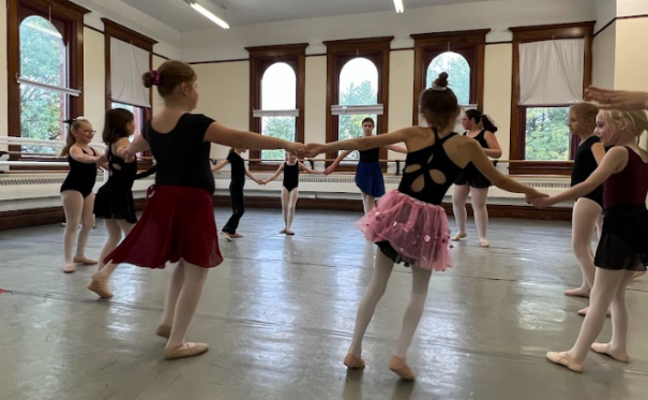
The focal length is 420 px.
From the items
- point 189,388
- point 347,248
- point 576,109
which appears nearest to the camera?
point 189,388

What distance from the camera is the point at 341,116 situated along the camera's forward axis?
891cm

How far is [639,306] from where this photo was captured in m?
2.80

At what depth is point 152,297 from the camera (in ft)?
9.39

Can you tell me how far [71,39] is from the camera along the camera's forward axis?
280 inches

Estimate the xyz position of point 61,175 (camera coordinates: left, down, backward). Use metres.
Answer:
(3.98, -0.39, -6.47)

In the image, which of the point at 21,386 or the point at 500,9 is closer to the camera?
the point at 21,386

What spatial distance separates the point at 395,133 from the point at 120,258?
4.33 feet

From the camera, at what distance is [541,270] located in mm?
3753

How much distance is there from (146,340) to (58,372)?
0.41 metres

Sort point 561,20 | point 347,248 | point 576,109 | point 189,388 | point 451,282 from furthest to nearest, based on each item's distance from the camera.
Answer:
point 561,20 > point 347,248 > point 451,282 > point 576,109 > point 189,388

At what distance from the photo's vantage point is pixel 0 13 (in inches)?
232

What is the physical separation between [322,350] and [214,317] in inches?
29.4

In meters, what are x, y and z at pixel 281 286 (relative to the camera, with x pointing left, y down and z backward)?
(0.31, 0.62, -3.12)

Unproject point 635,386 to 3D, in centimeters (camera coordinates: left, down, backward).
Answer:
(-128, 76, -177)

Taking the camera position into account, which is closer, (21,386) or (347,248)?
(21,386)

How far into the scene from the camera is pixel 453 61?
826 centimetres

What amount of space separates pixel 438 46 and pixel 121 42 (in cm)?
621

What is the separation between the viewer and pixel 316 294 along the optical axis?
116 inches

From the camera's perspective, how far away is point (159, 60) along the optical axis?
930 centimetres

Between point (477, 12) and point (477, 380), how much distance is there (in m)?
7.86

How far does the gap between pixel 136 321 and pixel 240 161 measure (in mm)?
3222
